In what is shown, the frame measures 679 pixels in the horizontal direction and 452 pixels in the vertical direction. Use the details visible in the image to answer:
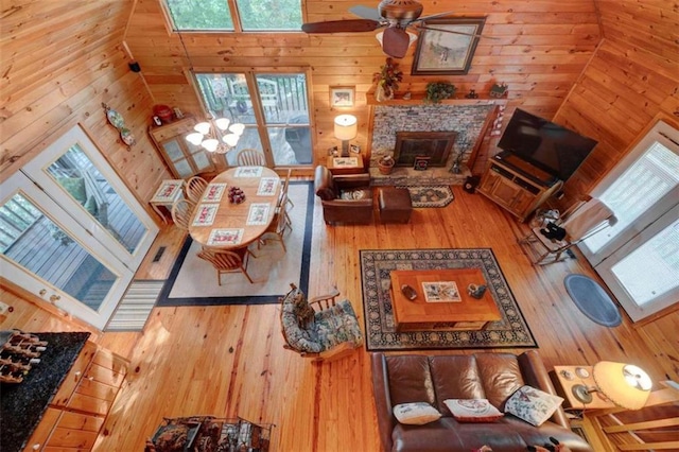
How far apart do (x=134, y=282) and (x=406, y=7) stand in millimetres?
4686

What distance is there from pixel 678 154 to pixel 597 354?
249cm

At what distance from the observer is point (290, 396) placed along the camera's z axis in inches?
117

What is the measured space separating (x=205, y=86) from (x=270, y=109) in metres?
1.08

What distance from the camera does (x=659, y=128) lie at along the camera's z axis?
3227mm

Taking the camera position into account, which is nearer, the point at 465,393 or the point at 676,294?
the point at 465,393

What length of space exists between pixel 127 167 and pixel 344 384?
14.1 ft

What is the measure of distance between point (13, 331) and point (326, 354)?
8.79 ft

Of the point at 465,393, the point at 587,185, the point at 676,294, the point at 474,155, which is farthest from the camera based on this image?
the point at 474,155

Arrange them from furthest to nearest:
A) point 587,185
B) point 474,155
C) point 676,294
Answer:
1. point 474,155
2. point 587,185
3. point 676,294

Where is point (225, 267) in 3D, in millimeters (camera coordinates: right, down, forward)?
(-1517, 557, 3562)

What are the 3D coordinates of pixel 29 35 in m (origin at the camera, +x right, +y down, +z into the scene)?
(-2.77, -1.70, 2.39)

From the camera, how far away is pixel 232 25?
151 inches

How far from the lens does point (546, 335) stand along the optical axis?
341 cm

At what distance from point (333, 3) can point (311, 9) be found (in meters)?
0.30

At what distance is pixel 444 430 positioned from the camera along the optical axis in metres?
2.07

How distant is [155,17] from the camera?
3.69 meters

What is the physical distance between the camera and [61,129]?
3.01 metres

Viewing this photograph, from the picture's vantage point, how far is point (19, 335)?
2.27 meters

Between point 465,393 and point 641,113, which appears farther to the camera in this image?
point 641,113

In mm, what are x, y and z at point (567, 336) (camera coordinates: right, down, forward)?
(2885, 1406, 3396)

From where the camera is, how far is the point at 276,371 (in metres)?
3.15

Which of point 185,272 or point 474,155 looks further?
point 474,155
